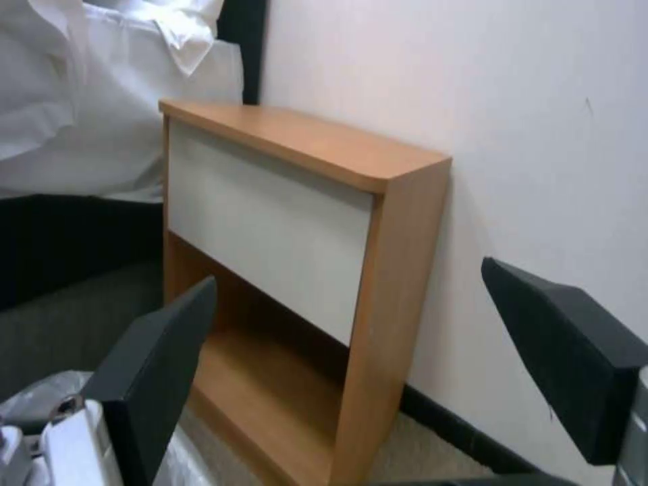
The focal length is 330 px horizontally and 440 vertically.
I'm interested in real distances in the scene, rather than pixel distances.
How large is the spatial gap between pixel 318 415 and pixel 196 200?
14.24 inches

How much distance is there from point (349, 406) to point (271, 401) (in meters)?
0.23

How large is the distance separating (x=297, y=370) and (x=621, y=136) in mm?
620

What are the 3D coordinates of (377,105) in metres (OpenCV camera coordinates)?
(0.109, -0.214, 0.673)

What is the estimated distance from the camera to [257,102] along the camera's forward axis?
0.83 metres

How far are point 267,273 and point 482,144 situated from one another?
1.344 feet

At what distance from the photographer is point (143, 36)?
1.824 feet

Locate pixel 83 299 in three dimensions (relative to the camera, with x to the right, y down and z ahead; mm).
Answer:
(-430, 74, 579)

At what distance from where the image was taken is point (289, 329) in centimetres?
79.1

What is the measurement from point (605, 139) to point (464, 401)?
42.9 cm

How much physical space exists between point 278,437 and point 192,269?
0.954ft

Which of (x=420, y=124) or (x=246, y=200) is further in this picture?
(x=420, y=124)

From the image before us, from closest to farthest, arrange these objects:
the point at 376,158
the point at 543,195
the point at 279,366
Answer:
the point at 376,158 → the point at 543,195 → the point at 279,366

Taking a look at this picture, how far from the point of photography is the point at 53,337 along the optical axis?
0.56 metres

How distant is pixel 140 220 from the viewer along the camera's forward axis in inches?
23.96

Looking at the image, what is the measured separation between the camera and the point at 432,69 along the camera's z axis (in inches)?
23.72

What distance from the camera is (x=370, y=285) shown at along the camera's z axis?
38.8cm

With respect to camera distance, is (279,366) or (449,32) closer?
(449,32)

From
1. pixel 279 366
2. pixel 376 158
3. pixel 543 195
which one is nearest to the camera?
pixel 376 158

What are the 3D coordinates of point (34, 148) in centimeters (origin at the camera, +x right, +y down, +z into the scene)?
(-37.2, -9.2, 41.6)

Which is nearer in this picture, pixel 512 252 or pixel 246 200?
pixel 246 200

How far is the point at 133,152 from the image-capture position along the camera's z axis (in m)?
0.56

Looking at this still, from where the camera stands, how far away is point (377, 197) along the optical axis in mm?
359
